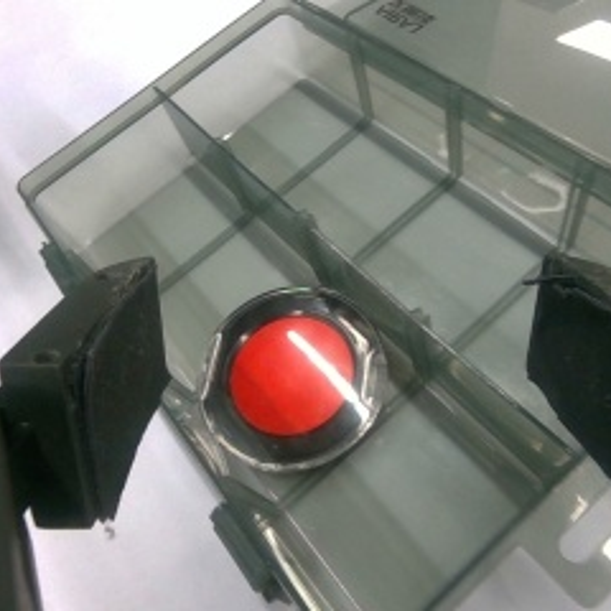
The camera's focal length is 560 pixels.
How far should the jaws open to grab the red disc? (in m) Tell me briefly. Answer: The red disc: about 0.040m.
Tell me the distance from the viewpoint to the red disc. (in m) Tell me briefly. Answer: It's 0.174m away.
